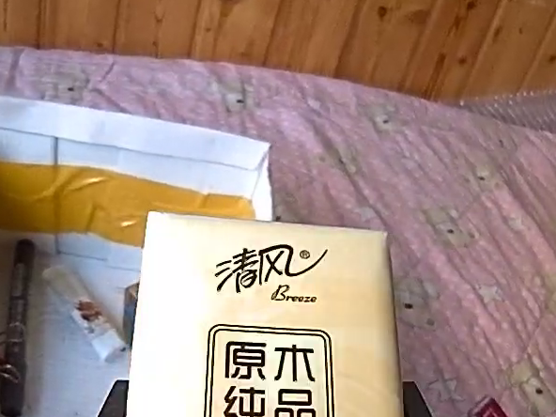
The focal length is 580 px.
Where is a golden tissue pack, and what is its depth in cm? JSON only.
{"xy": [266, 409], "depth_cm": 9.9}
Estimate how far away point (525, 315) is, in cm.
47.1
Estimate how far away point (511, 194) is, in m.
0.602
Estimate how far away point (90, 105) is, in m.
0.547
